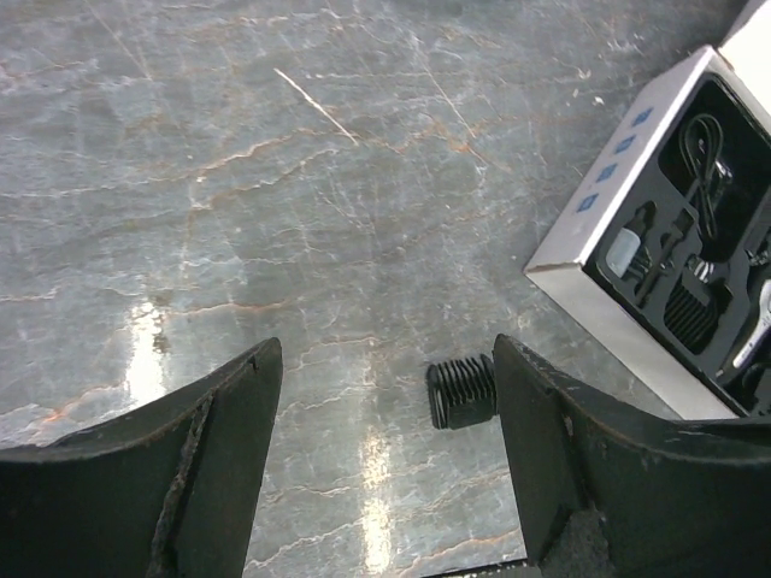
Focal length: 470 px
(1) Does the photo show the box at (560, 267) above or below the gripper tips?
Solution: above
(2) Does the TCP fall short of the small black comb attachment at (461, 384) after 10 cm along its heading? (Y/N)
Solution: N
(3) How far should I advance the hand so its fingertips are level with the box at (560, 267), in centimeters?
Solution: approx. 12.6 cm
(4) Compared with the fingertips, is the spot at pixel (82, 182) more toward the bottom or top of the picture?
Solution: top
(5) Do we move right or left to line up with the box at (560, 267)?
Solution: right
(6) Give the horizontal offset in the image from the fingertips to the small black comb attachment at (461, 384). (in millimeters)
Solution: 49 mm to the right
